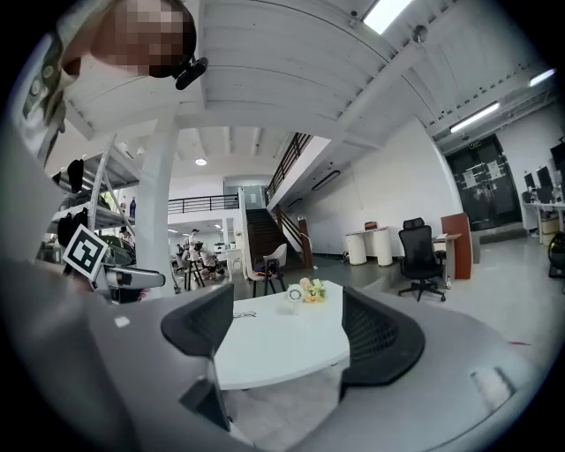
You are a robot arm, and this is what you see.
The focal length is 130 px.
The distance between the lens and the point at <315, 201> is 16 feet.
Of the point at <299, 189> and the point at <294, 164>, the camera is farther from the point at <299, 189>.
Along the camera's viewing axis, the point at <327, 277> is 8 feet out.
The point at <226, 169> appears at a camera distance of 21 feet.
